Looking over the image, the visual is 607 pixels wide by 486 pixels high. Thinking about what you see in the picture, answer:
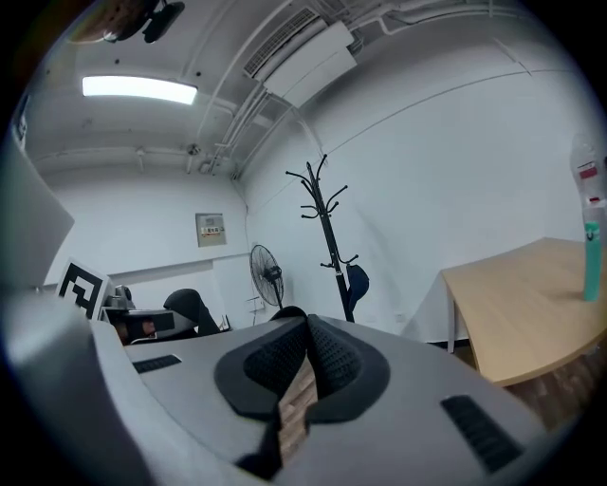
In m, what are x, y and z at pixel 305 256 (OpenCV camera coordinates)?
(0.007, 0.169, 1.846)

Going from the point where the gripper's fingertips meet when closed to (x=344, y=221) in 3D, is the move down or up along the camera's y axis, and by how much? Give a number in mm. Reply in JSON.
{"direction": "up", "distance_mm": 280}

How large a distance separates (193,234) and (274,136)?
211.0 centimetres

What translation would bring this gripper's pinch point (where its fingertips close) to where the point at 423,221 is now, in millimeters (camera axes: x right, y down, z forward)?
(961, -231, 863)

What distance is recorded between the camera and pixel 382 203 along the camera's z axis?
118.1 centimetres

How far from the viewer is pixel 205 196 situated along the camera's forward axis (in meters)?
2.278

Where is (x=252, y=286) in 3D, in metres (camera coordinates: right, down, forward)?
(-0.966, 0.782, 2.512)

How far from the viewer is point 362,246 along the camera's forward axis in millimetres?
1338

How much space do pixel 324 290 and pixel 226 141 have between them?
8.921 ft

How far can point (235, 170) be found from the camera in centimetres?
262.1

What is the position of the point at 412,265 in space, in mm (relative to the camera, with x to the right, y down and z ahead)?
(901, 183, 1051)

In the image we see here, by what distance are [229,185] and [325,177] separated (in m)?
2.149

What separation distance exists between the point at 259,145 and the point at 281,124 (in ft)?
1.723

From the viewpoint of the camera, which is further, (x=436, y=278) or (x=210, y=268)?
(x=210, y=268)

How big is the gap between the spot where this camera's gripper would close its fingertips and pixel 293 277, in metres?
1.979

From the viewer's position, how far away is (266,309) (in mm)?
2474

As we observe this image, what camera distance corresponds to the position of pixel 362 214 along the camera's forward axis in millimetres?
1314

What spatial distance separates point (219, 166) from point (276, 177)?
1.290m

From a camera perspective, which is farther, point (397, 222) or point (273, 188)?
point (273, 188)

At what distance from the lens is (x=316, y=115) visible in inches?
60.52

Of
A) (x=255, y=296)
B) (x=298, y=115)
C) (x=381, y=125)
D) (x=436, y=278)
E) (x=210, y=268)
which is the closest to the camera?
(x=436, y=278)

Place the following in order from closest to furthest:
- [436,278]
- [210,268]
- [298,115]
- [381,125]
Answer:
[436,278] < [381,125] < [298,115] < [210,268]

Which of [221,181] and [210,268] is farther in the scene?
[221,181]

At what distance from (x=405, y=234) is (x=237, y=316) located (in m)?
2.653

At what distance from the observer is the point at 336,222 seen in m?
1.512

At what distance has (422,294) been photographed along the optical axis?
0.992 meters

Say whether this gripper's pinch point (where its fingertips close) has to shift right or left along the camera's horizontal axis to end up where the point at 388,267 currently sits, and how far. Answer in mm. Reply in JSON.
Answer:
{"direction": "right", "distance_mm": 755}
